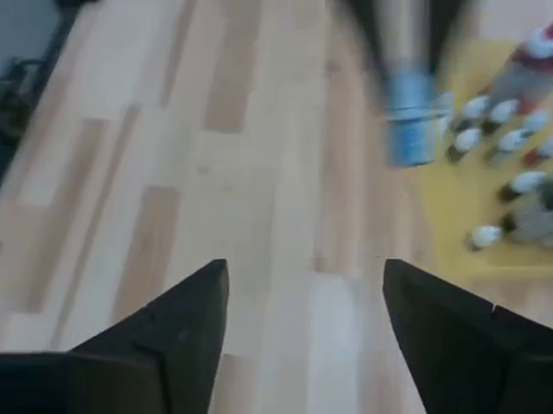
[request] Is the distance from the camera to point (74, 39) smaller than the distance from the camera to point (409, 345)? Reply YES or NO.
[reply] NO
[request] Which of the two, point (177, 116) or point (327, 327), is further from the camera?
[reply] I think point (177, 116).
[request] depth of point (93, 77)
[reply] It's about 43.6 centimetres away.
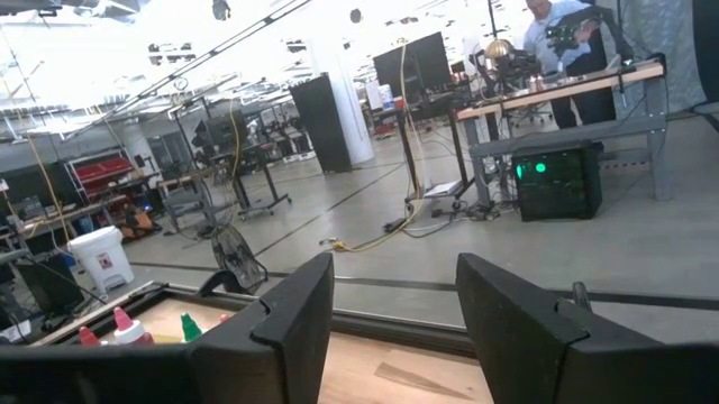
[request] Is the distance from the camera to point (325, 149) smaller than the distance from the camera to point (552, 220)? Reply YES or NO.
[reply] NO
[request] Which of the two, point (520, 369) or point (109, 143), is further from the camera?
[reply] I think point (109, 143).
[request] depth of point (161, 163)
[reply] It's about 461.3 centimetres away.
